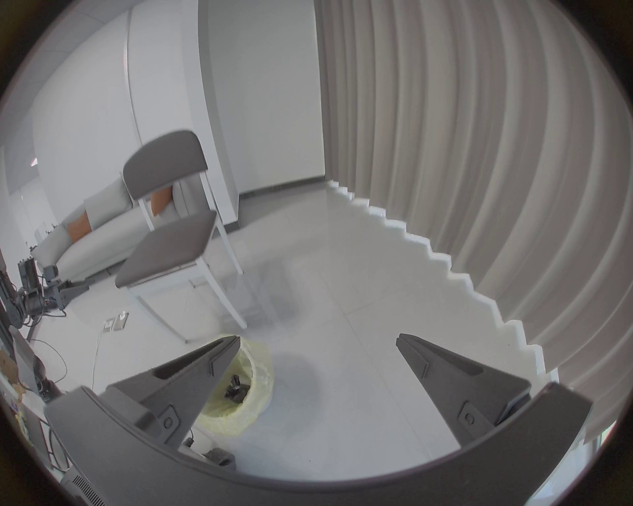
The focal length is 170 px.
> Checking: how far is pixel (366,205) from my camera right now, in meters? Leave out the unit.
1.610
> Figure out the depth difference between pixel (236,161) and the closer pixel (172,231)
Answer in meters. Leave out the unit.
1.057
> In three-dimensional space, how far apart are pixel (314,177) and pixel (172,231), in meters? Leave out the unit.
1.862
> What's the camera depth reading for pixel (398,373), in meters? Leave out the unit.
0.539
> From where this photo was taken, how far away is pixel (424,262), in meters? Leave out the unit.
1.025
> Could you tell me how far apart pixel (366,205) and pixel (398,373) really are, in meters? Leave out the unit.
1.438
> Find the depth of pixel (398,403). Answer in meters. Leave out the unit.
0.450
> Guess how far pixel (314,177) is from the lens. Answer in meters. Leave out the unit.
2.126
